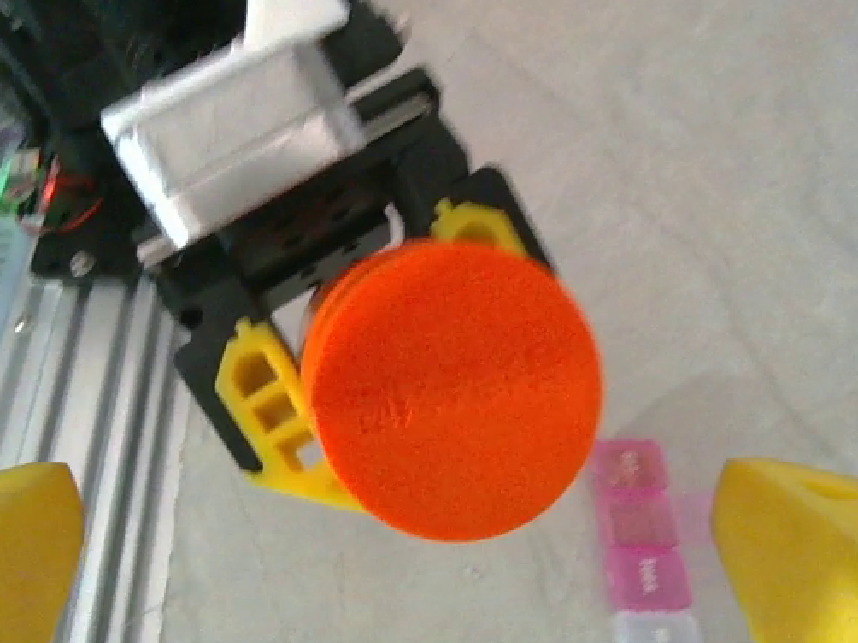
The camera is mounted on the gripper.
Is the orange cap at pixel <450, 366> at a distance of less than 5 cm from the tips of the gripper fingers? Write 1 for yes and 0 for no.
1

